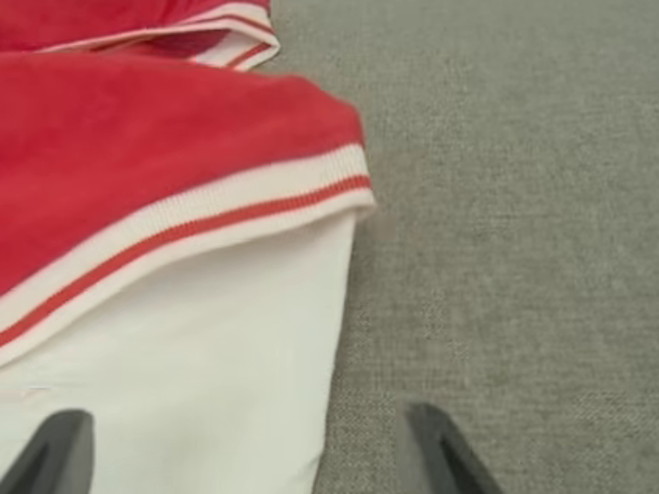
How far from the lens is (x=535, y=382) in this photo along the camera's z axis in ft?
0.54

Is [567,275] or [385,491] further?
[567,275]

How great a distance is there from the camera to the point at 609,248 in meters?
0.20

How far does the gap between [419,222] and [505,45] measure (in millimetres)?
115

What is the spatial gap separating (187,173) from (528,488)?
103 mm

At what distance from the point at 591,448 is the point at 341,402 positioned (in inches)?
2.00

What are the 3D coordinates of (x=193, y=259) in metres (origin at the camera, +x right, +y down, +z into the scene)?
(-0.032, 0.003, 0.182)

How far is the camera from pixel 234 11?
301mm

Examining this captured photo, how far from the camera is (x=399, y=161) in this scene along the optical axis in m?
0.23

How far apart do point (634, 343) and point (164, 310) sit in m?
0.10

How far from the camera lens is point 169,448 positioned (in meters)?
0.15

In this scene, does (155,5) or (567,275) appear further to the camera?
(155,5)

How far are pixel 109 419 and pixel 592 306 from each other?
4.40 inches

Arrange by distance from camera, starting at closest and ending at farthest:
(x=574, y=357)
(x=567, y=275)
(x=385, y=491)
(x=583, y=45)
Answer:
(x=385, y=491)
(x=574, y=357)
(x=567, y=275)
(x=583, y=45)

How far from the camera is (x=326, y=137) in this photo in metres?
0.18

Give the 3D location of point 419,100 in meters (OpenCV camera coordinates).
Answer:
(0.029, -0.046, 0.265)

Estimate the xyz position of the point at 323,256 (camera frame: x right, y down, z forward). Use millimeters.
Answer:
(-2, 2, 183)

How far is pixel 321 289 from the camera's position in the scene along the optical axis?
0.18 m

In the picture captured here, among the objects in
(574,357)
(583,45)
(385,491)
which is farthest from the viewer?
(583,45)

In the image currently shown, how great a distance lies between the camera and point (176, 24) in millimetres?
301

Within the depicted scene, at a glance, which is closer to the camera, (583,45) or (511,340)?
(511,340)

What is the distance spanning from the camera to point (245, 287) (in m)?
0.18

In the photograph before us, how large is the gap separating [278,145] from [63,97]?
0.06 meters
